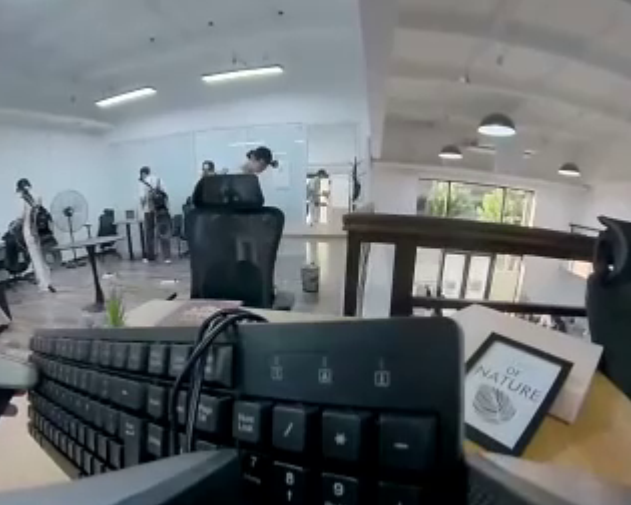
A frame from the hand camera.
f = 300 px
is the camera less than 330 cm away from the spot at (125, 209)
nope

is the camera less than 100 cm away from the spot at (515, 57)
nope

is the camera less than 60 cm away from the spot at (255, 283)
nope

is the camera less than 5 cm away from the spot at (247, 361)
nope

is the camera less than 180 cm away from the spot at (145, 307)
yep

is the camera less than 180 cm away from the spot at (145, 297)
nope

